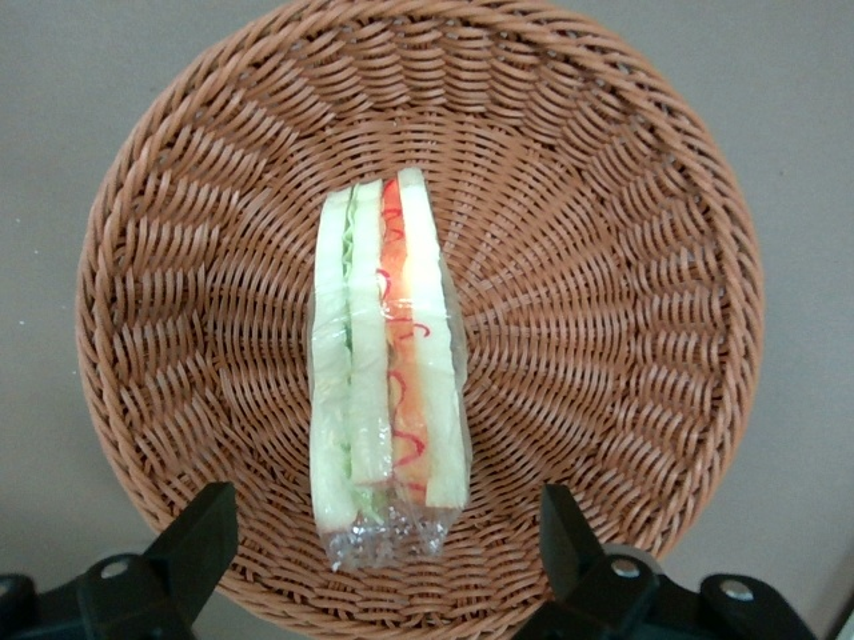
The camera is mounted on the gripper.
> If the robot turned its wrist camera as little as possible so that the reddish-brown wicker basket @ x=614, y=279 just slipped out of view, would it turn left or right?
left
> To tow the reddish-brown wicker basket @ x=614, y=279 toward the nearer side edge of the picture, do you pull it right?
yes
